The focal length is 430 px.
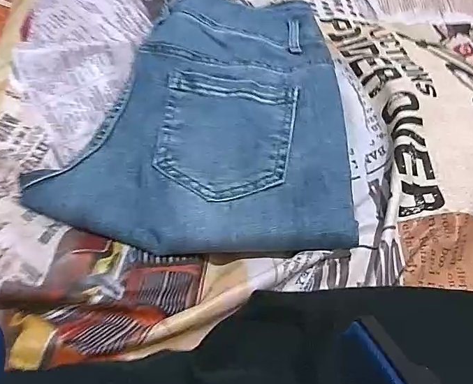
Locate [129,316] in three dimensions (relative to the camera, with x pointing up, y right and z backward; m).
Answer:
(-0.079, -0.066, -0.259)

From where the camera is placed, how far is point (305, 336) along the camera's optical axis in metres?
0.22

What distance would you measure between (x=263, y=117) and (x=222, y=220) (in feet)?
0.35

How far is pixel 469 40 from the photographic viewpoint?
0.50 metres

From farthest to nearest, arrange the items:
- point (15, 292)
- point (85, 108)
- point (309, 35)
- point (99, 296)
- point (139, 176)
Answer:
point (309, 35) → point (85, 108) → point (139, 176) → point (99, 296) → point (15, 292)

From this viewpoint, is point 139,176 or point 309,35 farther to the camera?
point 309,35

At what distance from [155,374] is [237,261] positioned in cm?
11.9

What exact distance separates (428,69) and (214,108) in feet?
0.71

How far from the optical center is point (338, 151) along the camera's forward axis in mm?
331

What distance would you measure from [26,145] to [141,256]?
0.14 metres

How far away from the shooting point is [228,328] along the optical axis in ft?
0.75

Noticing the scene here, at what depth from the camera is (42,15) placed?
41.9 cm

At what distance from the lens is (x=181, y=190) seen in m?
0.32

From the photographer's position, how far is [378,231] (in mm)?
295

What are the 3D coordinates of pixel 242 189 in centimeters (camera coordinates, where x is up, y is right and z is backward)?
(0.2, 0.5, -32.1)

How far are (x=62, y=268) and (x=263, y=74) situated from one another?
25.0cm

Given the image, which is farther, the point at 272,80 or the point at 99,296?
the point at 272,80

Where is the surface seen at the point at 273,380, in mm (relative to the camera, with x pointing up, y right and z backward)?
(-93, 21, -200)

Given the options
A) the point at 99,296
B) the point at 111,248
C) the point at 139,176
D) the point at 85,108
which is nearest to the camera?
the point at 99,296

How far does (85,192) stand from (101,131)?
69 mm

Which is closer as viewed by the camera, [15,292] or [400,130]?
[15,292]

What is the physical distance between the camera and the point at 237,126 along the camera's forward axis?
360 millimetres

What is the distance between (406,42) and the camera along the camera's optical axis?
17.04 inches
